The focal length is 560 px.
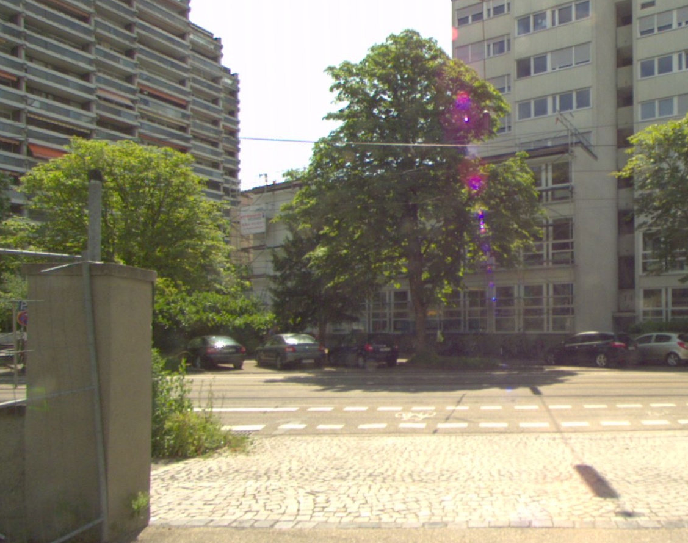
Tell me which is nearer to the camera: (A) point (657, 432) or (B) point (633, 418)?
(A) point (657, 432)

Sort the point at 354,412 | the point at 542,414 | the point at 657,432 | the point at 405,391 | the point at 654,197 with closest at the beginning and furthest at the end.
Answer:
the point at 657,432, the point at 542,414, the point at 354,412, the point at 405,391, the point at 654,197

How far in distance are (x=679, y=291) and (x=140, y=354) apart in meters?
39.7

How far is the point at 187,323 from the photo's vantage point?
32.5 m

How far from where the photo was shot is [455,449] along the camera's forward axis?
803cm

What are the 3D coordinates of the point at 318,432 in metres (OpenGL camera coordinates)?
(-0.36, -2.88, -10.21)

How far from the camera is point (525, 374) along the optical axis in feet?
62.0

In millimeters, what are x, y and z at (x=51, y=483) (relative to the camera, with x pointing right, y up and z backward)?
(-1866, -1449, -4306)

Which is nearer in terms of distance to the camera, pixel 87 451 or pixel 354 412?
pixel 87 451

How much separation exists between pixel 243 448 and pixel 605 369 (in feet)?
53.7

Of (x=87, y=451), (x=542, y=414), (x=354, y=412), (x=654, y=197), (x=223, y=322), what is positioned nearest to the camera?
(x=87, y=451)

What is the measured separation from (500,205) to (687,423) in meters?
14.9

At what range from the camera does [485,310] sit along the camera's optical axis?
3259cm

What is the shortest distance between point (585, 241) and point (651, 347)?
987 centimetres

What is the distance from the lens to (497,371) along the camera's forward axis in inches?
790

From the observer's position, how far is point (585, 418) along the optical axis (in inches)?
379

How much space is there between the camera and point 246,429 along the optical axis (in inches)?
427

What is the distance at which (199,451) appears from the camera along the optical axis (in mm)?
7956

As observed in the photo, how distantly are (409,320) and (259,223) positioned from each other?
1345cm

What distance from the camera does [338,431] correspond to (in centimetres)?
1022

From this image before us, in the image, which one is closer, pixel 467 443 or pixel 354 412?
pixel 467 443

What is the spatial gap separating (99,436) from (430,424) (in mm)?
6774

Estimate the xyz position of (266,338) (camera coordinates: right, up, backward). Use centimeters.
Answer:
(-329, -323, -2842)
